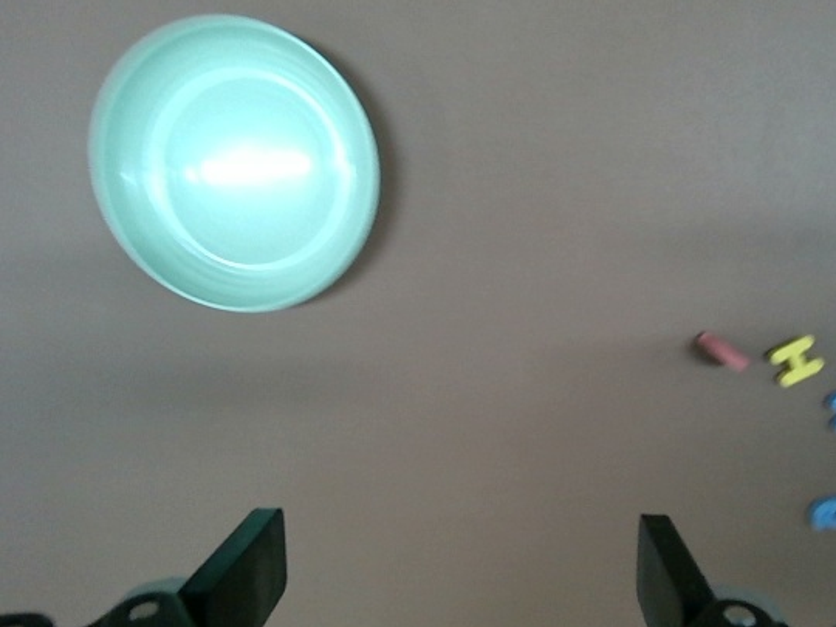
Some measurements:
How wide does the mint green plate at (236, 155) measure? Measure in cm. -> 20.0
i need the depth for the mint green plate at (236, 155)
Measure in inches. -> 17.0
